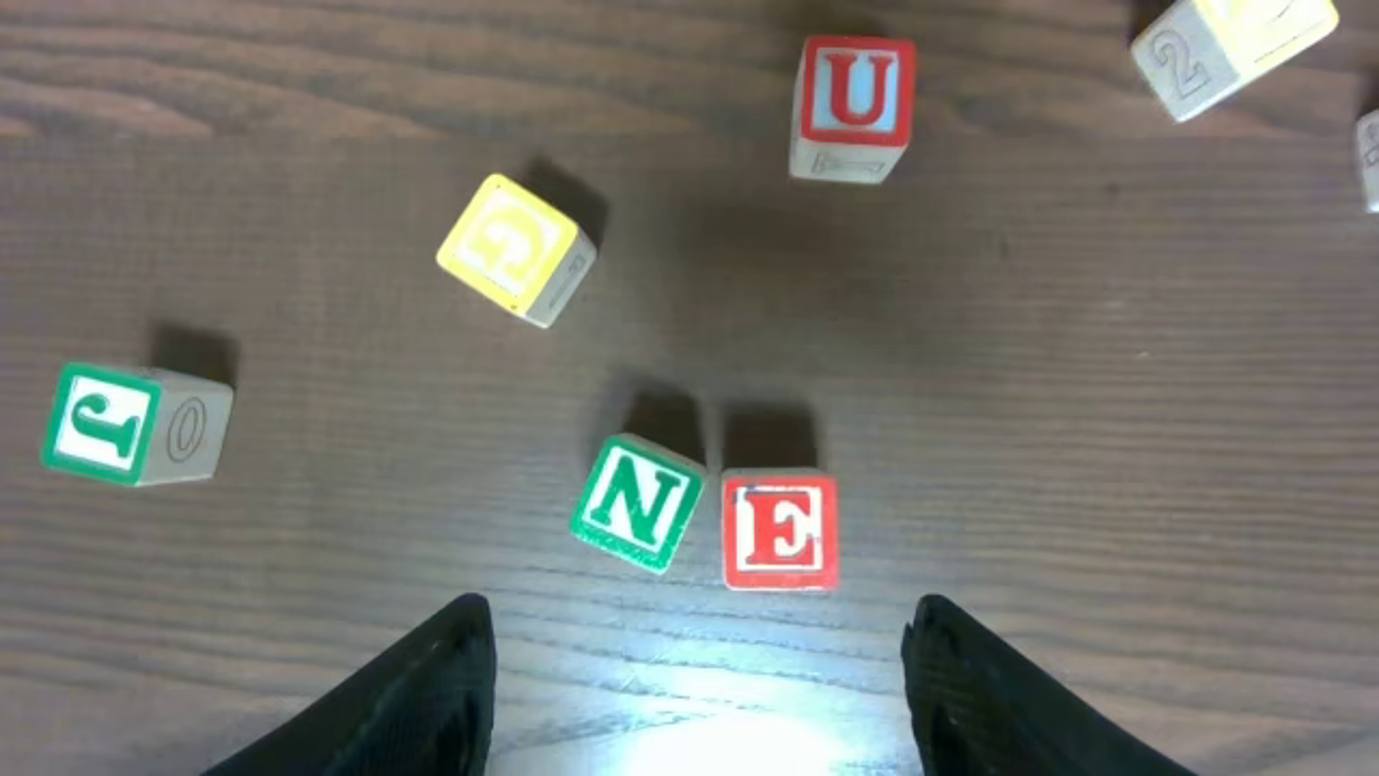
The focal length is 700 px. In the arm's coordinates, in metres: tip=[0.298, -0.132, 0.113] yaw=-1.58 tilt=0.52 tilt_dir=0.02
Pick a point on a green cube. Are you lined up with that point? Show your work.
Green cube: at (643, 488)
Going straight down, the gripper lands at: (697, 520)
Offset right in the picture ≈ -0.015 m
Offset up in the picture ≈ 0.013 m
Picture right, in the arm's axes = (cos(yaw), sin(yaw)) = (cos(-1.58), sin(-1.58)) = (-0.009, -1.000)
Picture up, in the arm's axes = (-sin(yaw), cos(yaw)) = (1.000, -0.009)
Move = offset right × picture right + offset up × picture up = -0.015 × (-0.009, -1.000) + 0.013 × (1.000, -0.009) = (0.013, 0.015) m
Target = tip + move = (0.298, -0.132) + (0.013, 0.015) = (0.311, -0.117) m
Distance to move = √(0.013² + 0.015²) = 0.01985 m
Lined up (within 0.02 m)? 0.01985 < 0.02, so yes
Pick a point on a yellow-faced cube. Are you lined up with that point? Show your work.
Yellow-faced cube: at (520, 251)
Going straight down, the gripper lands at: (697, 520)
Offset right in the picture ≈ -0.050 m
Offset up in the picture ≈ 0.077 m
Picture right, in the arm's axes = (cos(yaw), sin(yaw)) = (cos(-1.58), sin(-1.58)) = (-0.009, -1.000)
Picture up, in the arm's axes = (-sin(yaw), cos(yaw)) = (1.000, -0.009)
Move = offset right × picture right + offset up × picture up = -0.050 × (-0.009, -1.000) + 0.077 × (1.000, -0.009) = (0.077, 0.049) m
Target = tip + move = (0.298, -0.132) + (0.077, 0.049) = (0.375, -0.083) m
Distance to move = √(0.077² + 0.049²) = 0.091 m
Lined up (within 0.02 m)? 0.091 ≥ 0.02, so no
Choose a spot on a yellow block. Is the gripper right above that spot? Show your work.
Yellow block: at (1265, 39)
Going straight down, the gripper lands at: (697, 520)
Offset right in the picture ≈ 0.151 m
Offset up in the picture ≈ 0.133 m
Picture right, in the arm's axes = (cos(yaw), sin(yaw)) = (cos(-1.58), sin(-1.58)) = (-0.009, -1.000)
Picture up, in the arm's axes = (-sin(yaw), cos(yaw)) = (1.000, -0.009)
Move = offset right × picture right + offset up × picture up = 0.151 × (-0.009, -1.000) + 0.133 × (1.000, -0.009) = (0.132, -0.152) m
Target = tip + move = (0.298, -0.132) + (0.132, -0.152) = (0.430, -0.284) m
Distance to move = √(0.132² + (-0.152)²) = 0.201 m
Lined up (within 0.02 m)? 0.201 ≥ 0.02, so no
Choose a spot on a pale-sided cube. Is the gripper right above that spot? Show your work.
Pale-sided cube: at (854, 78)
Going straight down, the gripper lands at: (697, 520)
Offset right in the picture ≈ 0.042 m
Offset up in the picture ≈ 0.124 m
Picture right, in the arm's axes = (cos(yaw), sin(yaw)) = (cos(-1.58), sin(-1.58)) = (-0.009, -1.000)
Picture up, in the arm's axes = (-sin(yaw), cos(yaw)) = (1.000, -0.009)
Move = offset right × picture right + offset up × picture up = 0.042 × (-0.009, -1.000) + 0.124 × (1.000, -0.009) = (0.124, -0.043) m
Target = tip + move = (0.298, -0.132) + (0.124, -0.043) = (0.422, -0.175) m
Distance to move = √(0.124² + (-0.043)²) = 0.131 m
Lined up (within 0.02 m)? 0.131 ≥ 0.02, so no
